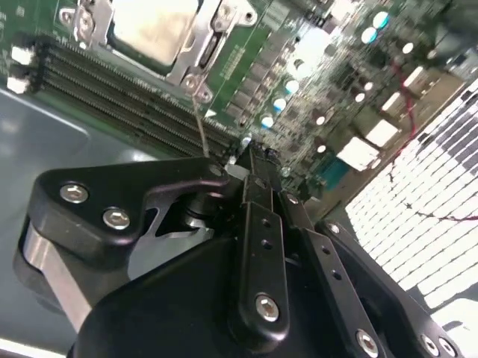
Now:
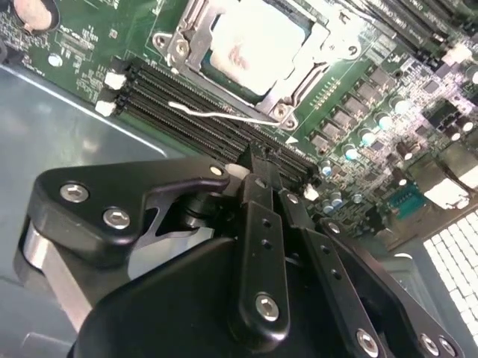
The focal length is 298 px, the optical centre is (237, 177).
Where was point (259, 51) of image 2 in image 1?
[159, 21]
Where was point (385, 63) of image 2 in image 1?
[283, 28]
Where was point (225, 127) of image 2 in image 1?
[144, 104]
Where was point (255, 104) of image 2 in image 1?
[165, 76]
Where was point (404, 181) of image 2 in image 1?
[322, 147]
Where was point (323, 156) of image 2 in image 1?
[243, 129]
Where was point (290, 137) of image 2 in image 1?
[208, 110]
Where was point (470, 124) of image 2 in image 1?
[370, 84]
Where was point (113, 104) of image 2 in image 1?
[25, 82]
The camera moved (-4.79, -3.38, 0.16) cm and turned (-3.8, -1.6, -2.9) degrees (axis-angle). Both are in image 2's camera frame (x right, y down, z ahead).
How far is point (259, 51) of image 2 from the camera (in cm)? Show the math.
In image 1: (159, 21)
Lens distortion: small
Corrected for the turn = (159, 21) rotated by (3.8, 1.6, 2.9) degrees = (174, -8)
Shift in x = 174 - 259 = -85 px
Pixels from centre = 174 - 237 = -63 px
Depth = (focal length × move right - pixels from centre × move ahead) / shift = (298 × (-4.79) - (-63) × 0.16) / (-85) = (-1427.42 - (-10.08)) / (-85) = -1417.34 / (-85) = 16.7 cm
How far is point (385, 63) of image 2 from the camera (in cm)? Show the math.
In image 1: (283, 28)
Lens distortion: small
Corrected for the turn = (283, 28) rotated by (3.8, 1.6, 2.9) degrees = (302, 4)
Shift in x = 302 - 385 = -83 px
Pixels from centre = 302 - 237 = 65 px
Depth = (focal length × move right - pixels from centre × move ahead) / shift = (298 × (-4.79) - 65 × 0.16) / (-83) = (-1427.42 - 10.4) / (-83) = -1437.82 / (-83) = 17.3 cm
